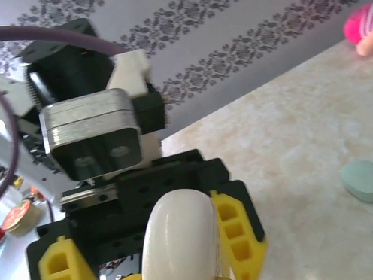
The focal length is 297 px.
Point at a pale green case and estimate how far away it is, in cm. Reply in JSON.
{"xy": [366, 181], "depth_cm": 34.9}
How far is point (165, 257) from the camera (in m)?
0.082
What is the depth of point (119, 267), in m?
0.492
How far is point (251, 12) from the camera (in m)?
0.614
